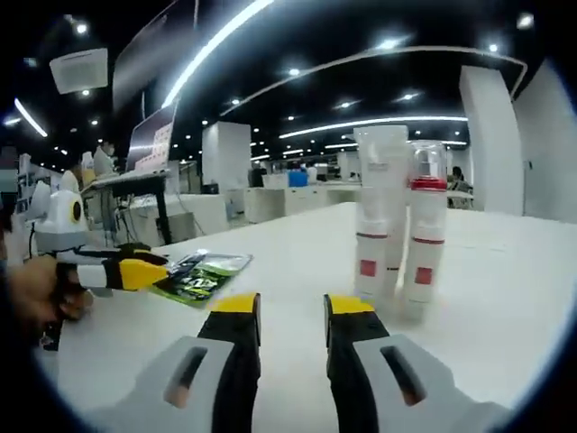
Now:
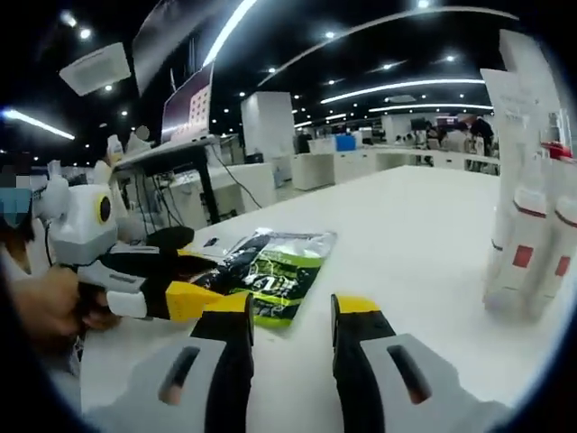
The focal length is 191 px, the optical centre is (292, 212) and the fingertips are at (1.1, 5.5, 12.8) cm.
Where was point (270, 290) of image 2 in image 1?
[199, 287]
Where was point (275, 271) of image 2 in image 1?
[204, 275]
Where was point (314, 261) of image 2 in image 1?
[231, 272]
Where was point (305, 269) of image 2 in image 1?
[224, 276]
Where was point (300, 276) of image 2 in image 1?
[220, 280]
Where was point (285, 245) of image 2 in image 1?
[214, 262]
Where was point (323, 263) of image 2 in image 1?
[238, 274]
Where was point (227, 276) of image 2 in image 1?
[172, 278]
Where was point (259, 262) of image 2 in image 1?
[194, 270]
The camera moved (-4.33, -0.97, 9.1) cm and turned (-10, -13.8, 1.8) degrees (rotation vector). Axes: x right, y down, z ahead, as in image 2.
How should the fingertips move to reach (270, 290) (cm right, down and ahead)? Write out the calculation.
Same point in image 1: (199, 287)
Lens distortion: too large to triangulate
Depth by eye: about 15.5 cm
Right of the camera: about -1.8 cm
Down from the camera: about 6.8 cm
Offset = (right, down, depth) - fingertips = (-1.8, 6.8, 15.5) - (1.1, 5.5, 12.8) = (-2.9, 1.3, 2.7) cm
Between the fingers? no
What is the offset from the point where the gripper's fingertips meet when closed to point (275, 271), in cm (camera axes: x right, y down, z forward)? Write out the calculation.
Same point in image 1: (204, 275)
Lens distortion: too large to triangulate
Depth by eye: about 18.3 cm
Right of the camera: about -1.7 cm
Down from the camera: about 5.8 cm
Offset = (right, down, depth) - fingertips = (-1.7, 5.8, 18.3) - (1.1, 5.5, 12.8) = (-2.8, 0.3, 5.5) cm
Between the fingers? no
